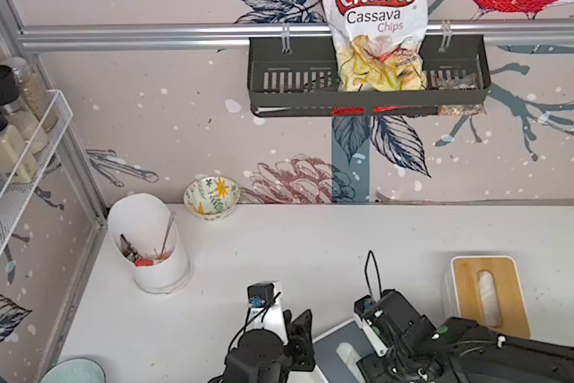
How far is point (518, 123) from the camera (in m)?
1.151
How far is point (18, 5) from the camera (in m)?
0.906
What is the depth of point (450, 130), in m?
1.159
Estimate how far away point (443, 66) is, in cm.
95.5
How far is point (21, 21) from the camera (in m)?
0.923
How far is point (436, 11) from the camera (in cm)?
95.7
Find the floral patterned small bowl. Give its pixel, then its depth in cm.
(207, 197), 122.7 cm
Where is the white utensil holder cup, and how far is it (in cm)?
(144, 227), 101.8 cm
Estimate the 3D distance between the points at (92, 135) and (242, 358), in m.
0.695
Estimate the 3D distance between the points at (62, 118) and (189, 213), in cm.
32.4
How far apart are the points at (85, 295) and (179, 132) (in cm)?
38.2
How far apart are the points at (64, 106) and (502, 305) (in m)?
0.830
